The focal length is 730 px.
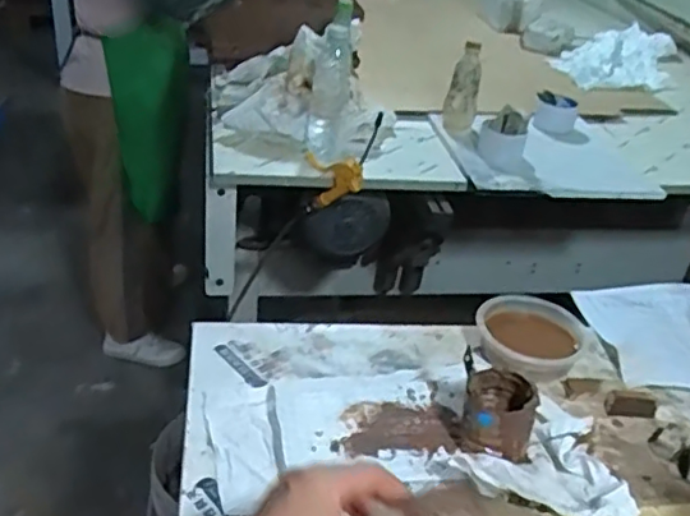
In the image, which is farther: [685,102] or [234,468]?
[685,102]

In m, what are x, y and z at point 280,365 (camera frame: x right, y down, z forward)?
(-0.071, 0.119, 0.803)

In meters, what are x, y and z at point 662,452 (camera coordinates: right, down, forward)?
(0.327, 0.201, 0.748)

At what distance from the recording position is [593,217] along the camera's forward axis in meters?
1.859

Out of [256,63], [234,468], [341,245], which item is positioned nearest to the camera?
[234,468]

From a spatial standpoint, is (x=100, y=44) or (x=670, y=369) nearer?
(x=670, y=369)

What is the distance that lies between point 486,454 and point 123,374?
60.26 inches

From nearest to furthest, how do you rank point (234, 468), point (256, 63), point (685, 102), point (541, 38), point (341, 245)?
1. point (234, 468)
2. point (341, 245)
3. point (256, 63)
4. point (685, 102)
5. point (541, 38)

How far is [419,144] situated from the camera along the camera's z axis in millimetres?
1353

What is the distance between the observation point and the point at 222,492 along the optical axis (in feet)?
2.103

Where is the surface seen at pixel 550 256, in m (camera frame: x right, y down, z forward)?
(0.539, -0.005, 1.910)

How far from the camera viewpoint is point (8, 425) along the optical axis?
5.965 feet

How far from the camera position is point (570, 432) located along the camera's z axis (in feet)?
2.315

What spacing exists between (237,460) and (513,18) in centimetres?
182.3

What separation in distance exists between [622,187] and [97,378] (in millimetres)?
1457

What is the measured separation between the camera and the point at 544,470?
0.693 metres

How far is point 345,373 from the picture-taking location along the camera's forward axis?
792 mm

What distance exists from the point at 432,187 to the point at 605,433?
1.915 ft

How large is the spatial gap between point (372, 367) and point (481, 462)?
182 millimetres

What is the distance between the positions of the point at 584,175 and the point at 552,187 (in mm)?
96

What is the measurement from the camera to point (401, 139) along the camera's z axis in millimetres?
1367

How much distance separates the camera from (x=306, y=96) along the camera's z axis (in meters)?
1.333

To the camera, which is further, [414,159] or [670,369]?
[414,159]
